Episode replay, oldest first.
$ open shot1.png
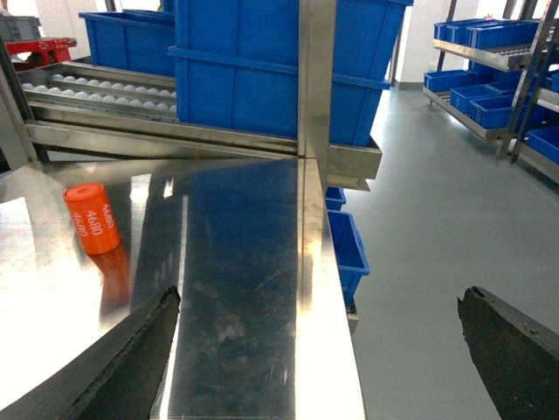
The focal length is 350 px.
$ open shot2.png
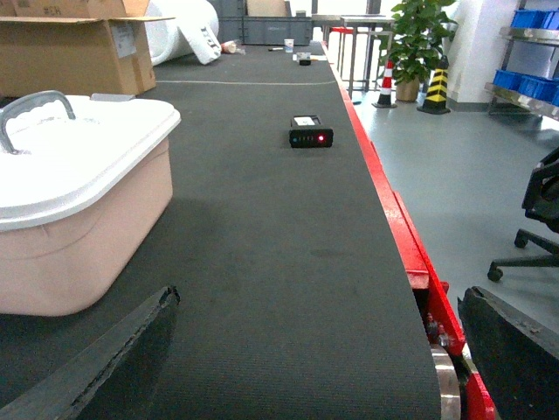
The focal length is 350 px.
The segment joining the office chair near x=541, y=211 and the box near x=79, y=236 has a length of 180 centimeters.
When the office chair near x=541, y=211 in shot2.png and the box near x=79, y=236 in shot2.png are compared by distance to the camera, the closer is the box.
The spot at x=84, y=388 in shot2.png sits 7 centimeters from the camera.
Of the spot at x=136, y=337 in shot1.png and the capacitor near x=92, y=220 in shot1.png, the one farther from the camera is the capacitor near x=92, y=220 in shot1.png.
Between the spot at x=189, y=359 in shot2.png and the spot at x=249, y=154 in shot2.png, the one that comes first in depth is the spot at x=189, y=359 in shot2.png.
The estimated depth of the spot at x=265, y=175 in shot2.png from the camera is 69 centimeters.
